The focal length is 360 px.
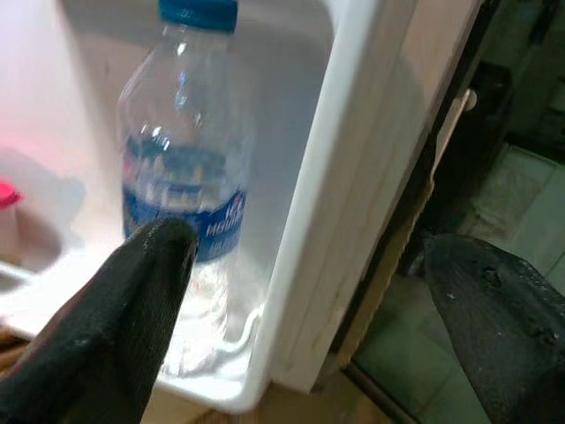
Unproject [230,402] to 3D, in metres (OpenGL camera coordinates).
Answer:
(-0.031, -0.117, -0.215)

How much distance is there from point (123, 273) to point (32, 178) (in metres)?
0.26

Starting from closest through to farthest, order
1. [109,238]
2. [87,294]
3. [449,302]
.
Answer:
[87,294] < [449,302] < [109,238]

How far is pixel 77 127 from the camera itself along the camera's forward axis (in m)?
0.24

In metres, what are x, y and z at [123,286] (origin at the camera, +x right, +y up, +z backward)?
(-0.029, -0.014, -0.064)

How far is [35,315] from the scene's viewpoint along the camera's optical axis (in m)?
0.25

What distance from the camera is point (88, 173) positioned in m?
0.25

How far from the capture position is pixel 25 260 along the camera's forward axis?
284 mm

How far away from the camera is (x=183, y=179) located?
160 mm

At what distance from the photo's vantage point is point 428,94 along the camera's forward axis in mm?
186

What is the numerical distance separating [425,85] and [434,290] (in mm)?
127

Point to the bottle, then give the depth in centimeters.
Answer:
[181, 202], 16.4 centimeters

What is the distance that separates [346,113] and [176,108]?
0.07m

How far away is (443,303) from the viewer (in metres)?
0.09

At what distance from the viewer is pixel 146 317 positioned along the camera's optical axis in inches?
2.71

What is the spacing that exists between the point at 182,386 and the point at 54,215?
0.17 m

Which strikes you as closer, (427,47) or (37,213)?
(427,47)

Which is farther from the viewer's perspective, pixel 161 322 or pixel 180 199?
pixel 180 199
